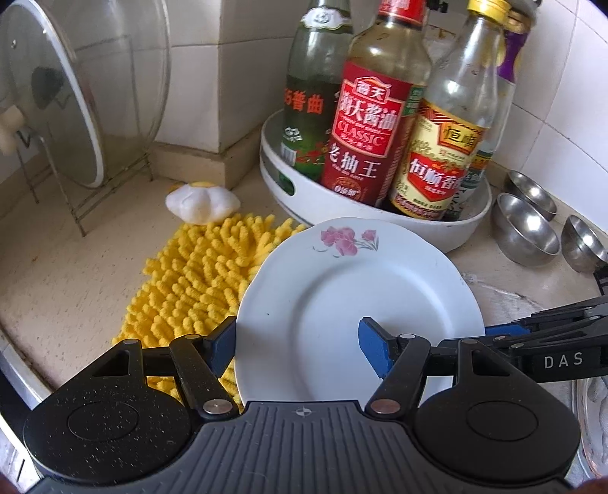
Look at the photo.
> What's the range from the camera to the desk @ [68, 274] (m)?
0.207 meters
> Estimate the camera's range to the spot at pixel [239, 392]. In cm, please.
12.9 centimeters
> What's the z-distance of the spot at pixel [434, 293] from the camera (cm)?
18.4 centimeters
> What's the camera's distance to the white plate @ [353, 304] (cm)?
17.2 centimeters
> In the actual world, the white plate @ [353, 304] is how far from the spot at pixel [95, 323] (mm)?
205 millimeters
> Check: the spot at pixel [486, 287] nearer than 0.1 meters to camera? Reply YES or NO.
NO
